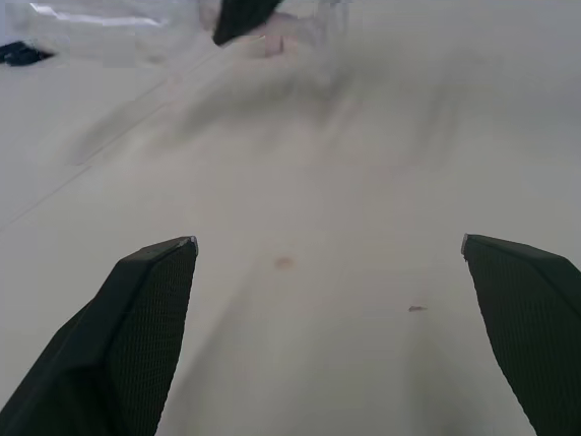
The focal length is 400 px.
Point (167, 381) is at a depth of 7.9 centimetres.
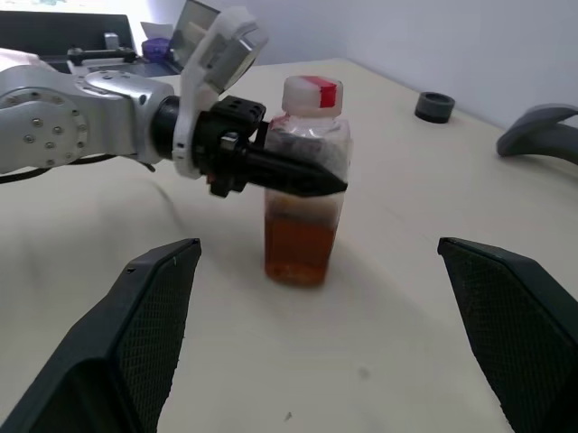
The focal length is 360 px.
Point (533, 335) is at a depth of 6.7 centimetres.
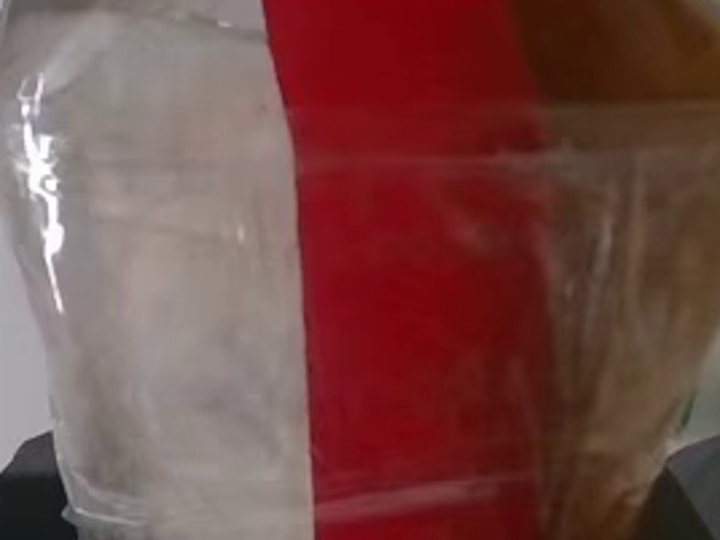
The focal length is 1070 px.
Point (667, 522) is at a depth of 7.0 centimetres.
